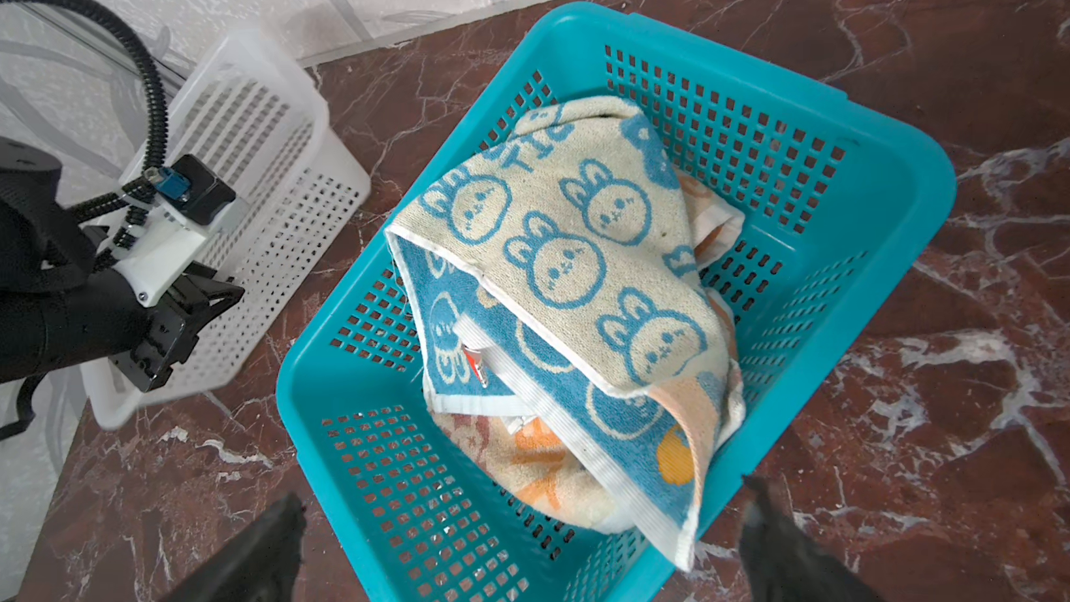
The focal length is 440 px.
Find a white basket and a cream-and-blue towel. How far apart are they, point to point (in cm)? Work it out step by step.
White basket: pixel (250, 116), depth ≈ 53.2 cm
Cream-and-blue towel: pixel (541, 250), depth ≈ 28.3 cm
Offset in the image plane ≈ 37.2 cm
Depth offset = 53.2 - 28.3 = 24.9 cm
Straight-line distance = √(offset in the image plane² + depth offset²) = √(37.2² + 24.9²) = 44.8 cm
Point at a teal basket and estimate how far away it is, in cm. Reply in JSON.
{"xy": [481, 576], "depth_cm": 28.9}
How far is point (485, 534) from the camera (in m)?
0.319
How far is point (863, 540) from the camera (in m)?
0.251
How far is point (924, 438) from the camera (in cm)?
25.3
